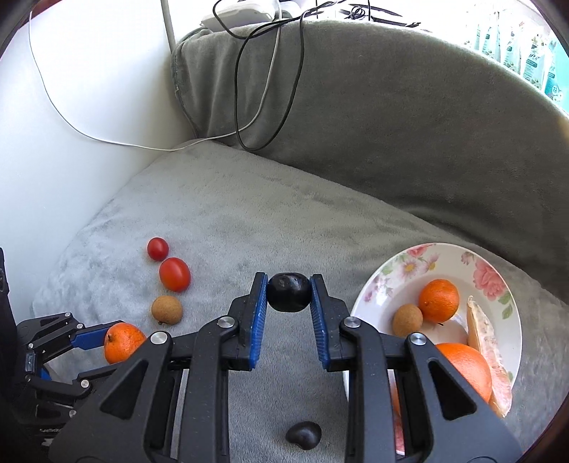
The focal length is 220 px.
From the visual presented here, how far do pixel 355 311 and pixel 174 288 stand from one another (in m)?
0.156

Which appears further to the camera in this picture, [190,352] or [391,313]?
[391,313]

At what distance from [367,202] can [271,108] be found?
0.173m

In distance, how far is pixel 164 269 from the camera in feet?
0.599

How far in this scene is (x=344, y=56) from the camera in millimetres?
161

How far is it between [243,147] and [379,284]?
292 millimetres

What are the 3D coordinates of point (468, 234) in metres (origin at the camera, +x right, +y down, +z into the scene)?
(0.226, 0.007, 0.203)

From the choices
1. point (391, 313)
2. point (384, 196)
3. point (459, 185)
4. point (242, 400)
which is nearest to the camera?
point (242, 400)

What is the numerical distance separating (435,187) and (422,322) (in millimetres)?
154

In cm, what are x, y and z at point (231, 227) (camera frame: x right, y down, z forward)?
(-5.7, -0.4, 23.4)

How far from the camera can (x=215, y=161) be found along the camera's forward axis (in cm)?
31.5

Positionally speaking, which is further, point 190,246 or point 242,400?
point 190,246

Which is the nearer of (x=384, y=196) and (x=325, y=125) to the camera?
(x=325, y=125)

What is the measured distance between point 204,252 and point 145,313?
9.1 cm

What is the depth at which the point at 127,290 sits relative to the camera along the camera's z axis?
19.1cm

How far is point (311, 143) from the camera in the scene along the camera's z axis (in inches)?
10.60

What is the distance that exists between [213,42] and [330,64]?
7.15 inches

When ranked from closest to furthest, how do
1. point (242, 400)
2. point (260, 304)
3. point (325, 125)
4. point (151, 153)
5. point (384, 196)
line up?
point (260, 304)
point (242, 400)
point (325, 125)
point (384, 196)
point (151, 153)

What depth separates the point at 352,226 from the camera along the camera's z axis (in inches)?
8.70

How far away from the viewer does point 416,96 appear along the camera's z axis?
151mm

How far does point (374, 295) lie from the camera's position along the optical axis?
150 millimetres

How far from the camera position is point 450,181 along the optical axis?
187 mm

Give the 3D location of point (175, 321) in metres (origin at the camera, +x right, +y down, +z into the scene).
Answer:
(-0.096, 0.080, 0.167)
